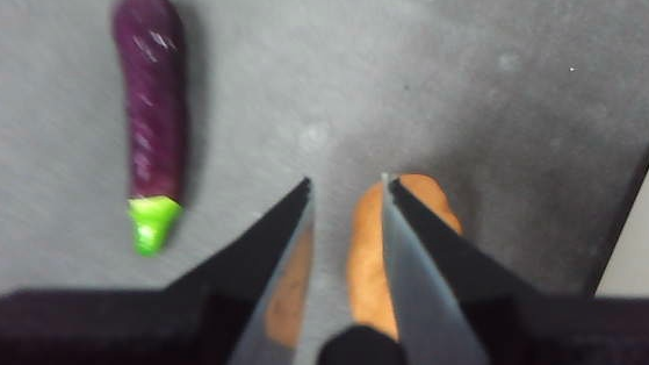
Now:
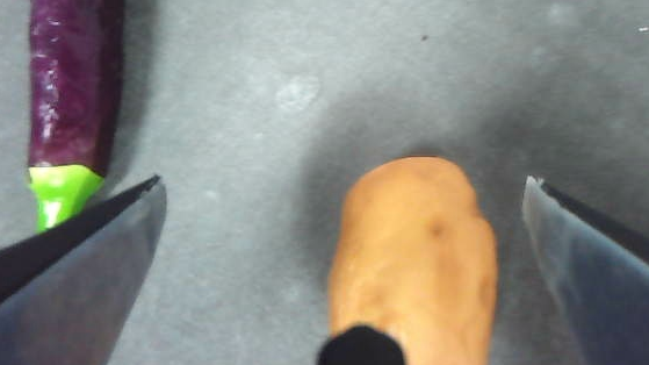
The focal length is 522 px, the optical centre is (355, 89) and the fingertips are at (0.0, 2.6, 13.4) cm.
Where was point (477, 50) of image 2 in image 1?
[447, 94]
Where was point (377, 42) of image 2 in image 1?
[372, 94]
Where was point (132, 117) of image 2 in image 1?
[195, 162]
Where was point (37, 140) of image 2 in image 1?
[137, 182]
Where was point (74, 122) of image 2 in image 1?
[162, 168]
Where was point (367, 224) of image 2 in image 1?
[370, 225]
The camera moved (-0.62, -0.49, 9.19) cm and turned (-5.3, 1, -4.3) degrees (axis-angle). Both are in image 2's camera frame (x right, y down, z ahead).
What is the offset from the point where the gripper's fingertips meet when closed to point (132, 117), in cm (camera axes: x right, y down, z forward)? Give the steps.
Match in image 1: (195, 162)
Lens distortion: small
With the camera's turn undone = (195, 162) rotated by (5.3, -1, 4.3) degrees = (183, 101)
Shift in x = 183 - 132 = 51 px
Pixels from centre = 183 - 355 = -172 px
Depth = (focal length * move right - pixels from centre * move ahead) / shift = (522 * (-0.62) - (-172) * 9.19) / 51 = (-323.64 - (-1580.68)) / 51 = 1257.04 / 51 = 24.6 cm
Right of the camera = (x - centre x) * depth / focal length = (132 - 355) * 24.6 / 522 = -10.5 cm
Down from the camera = (y - centre y) * depth / focal length = (117 - 89) * 24.6 / 522 = 1.3 cm
From the fingertips = (right, down, depth) - fingertips = (-10.5, 1.3, 24.6) - (0.0, 2.6, 13.4) = (-10.5, -1.3, 11.2) cm
Is that point where the fingertips would close? no
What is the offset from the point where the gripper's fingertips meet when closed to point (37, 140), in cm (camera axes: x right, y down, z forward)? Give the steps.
Match in image 1: (137, 182)
Lens distortion: small
With the camera's turn undone = (137, 182) rotated by (5.3, -1, 4.3) degrees = (124, 117)
Shift in x = 124 - 37 = 87 px
Pixels from centre = 124 - 355 = -231 px
Depth = (focal length * move right - pixels from centre * move ahead) / shift = (522 * (-0.62) - (-231) * 9.19) / 87 = (-323.64 - (-2122.89)) / 87 = 1799.25 / 87 = 20.7 cm
Right of the camera = (x - centre x) * depth / focal length = (37 - 355) * 20.7 / 522 = -12.6 cm
Down from the camera = (y - centre y) * depth / focal length = (140 - 89) * 20.7 / 522 = 2.0 cm
From the fingertips = (right, down, depth) - fingertips = (-12.6, 2.0, 20.7) - (0.0, 2.6, 13.4) = (-12.6, -0.6, 7.3) cm
Is that point where the fingertips would close? no
